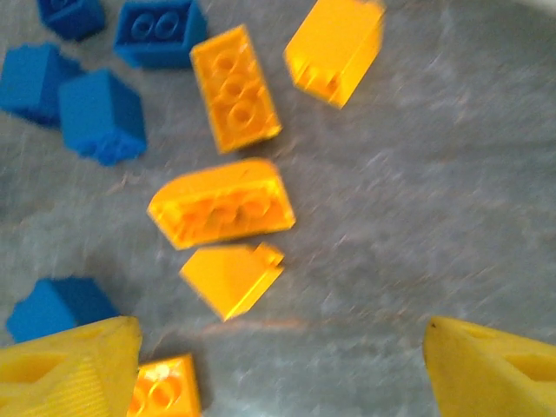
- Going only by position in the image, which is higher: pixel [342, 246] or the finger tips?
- pixel [342, 246]
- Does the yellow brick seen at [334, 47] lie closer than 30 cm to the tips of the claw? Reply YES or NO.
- YES
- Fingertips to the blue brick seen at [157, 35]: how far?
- 0.183 m
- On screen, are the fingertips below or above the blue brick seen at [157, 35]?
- below
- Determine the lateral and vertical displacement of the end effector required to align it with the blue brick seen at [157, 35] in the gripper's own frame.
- left: 0.072 m; up: 0.076 m
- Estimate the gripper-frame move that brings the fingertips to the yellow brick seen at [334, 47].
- right: 0.024 m; up: 0.070 m; forward: 0.106 m
